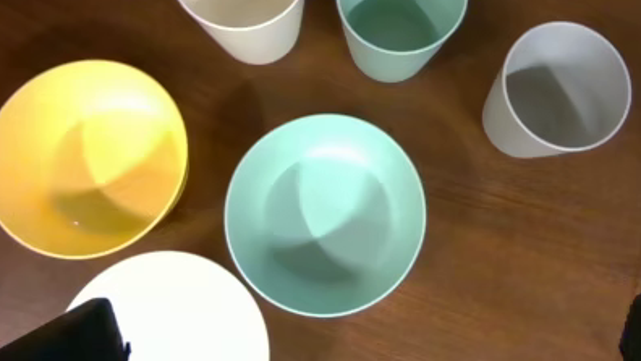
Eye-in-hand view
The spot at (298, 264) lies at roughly 358 mm from the camera.
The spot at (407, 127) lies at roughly 373 mm from the camera.
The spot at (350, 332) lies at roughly 354 mm from the camera.
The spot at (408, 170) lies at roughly 324 mm from the camera.
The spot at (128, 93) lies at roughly 361 mm from the camera.
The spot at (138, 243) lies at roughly 369 mm from the camera.
